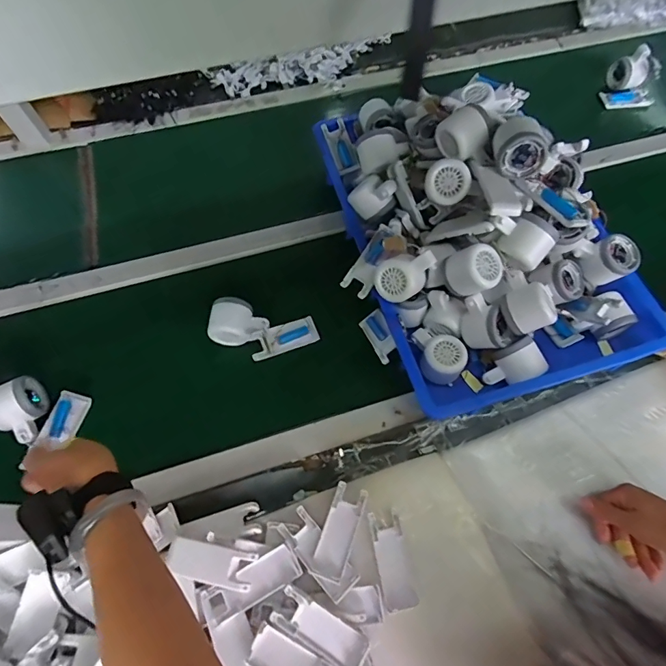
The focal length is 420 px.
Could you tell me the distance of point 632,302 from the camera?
1.872 ft

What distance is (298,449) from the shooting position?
559mm

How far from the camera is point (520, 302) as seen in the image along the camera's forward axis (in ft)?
1.731

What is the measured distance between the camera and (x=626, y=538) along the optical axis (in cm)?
48.6

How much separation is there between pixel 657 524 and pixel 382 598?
31.6 cm

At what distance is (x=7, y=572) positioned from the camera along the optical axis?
0.482m

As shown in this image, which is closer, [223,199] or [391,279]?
[391,279]

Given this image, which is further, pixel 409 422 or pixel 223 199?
pixel 223 199

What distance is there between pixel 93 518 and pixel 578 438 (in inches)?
23.14

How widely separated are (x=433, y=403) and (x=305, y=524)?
8.36 inches

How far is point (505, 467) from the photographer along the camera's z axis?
533 millimetres

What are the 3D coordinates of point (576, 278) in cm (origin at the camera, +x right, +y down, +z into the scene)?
(34.2, -7.7, 57.1)

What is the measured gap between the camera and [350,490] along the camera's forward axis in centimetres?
51.1

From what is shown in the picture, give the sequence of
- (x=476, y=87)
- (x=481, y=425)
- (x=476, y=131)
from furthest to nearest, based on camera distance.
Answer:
(x=476, y=87), (x=481, y=425), (x=476, y=131)

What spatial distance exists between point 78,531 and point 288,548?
0.215m

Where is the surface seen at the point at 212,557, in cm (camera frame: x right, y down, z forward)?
(-13.2, 24.6, 46.1)

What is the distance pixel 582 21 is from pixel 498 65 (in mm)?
182

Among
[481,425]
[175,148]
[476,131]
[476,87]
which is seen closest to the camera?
[476,131]

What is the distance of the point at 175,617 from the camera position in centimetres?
32.9

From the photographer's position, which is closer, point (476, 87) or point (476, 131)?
point (476, 131)

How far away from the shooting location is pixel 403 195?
59.3 centimetres

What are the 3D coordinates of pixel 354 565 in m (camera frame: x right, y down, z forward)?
(0.025, 0.269, 0.481)

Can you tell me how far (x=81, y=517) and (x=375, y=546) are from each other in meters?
0.308
